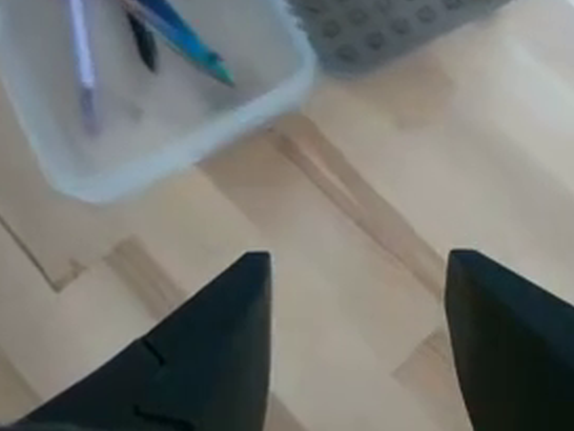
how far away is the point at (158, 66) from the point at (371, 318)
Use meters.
Just about 0.167 m.
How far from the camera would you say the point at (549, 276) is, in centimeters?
That's 32.5 cm.
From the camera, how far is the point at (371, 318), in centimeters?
Somewhere near 31.7 cm.
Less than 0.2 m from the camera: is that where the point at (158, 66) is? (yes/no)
no
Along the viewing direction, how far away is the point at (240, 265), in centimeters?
Somewhere near 9.9 cm.
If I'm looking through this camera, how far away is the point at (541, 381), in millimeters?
Looks like 76 mm.
